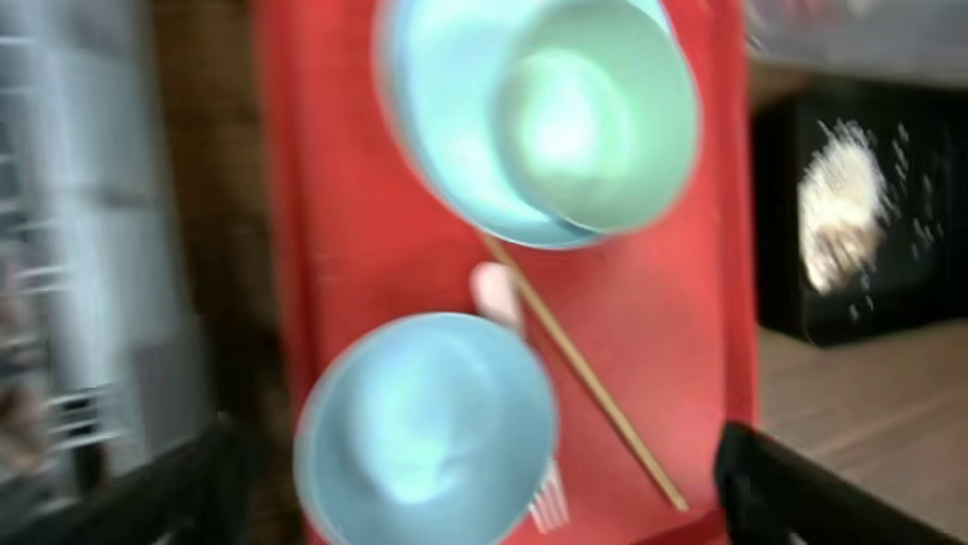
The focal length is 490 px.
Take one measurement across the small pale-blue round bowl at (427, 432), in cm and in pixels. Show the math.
Real size ≈ 11.8 cm
Edge pixels: (300, 428), (555, 428)
Size in pixels = 555 - 300 = 255 px
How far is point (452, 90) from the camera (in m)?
0.265
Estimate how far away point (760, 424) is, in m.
0.365
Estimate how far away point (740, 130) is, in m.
0.330
